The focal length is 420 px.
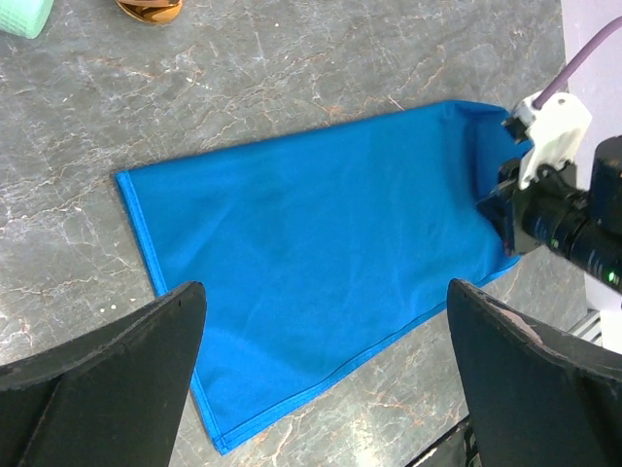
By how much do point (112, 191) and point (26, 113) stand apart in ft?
0.22

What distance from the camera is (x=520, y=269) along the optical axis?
0.59 meters

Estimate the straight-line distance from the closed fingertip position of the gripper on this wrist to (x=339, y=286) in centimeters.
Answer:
26.4

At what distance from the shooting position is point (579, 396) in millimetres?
67

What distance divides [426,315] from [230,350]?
0.781ft

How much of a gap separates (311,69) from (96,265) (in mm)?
245

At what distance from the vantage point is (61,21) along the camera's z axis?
28.0 centimetres

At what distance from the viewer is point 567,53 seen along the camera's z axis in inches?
25.27

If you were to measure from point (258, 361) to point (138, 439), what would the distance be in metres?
0.28

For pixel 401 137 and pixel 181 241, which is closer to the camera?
pixel 181 241

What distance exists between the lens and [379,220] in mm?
436

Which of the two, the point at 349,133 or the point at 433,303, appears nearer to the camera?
the point at 349,133

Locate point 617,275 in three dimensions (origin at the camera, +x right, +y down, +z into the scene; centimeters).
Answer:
(23.2, 3.2, 30.4)

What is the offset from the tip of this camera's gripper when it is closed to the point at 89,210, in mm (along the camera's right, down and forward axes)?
(-156, -35, 145)

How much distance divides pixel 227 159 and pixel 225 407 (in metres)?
0.20

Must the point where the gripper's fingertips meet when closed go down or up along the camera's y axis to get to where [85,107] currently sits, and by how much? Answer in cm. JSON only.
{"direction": "up", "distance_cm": 10.4}

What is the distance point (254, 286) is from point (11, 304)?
0.550 feet

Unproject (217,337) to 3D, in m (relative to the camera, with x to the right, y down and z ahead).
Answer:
(-0.076, 0.084, 0.346)

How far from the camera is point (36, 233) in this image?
27.8 cm

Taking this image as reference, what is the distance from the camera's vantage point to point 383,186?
17.19 inches

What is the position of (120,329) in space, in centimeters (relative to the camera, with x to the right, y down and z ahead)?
(-4.4, 2.2, 9.8)

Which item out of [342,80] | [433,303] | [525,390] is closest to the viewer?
[525,390]

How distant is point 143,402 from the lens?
10.0 cm

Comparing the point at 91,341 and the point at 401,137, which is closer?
the point at 91,341

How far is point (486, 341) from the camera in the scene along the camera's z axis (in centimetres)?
10.8

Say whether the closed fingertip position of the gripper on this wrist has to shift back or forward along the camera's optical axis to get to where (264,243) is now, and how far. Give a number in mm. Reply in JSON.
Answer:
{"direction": "forward", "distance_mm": 216}

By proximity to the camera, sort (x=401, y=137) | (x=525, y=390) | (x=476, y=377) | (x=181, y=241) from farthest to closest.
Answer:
1. (x=401, y=137)
2. (x=181, y=241)
3. (x=476, y=377)
4. (x=525, y=390)
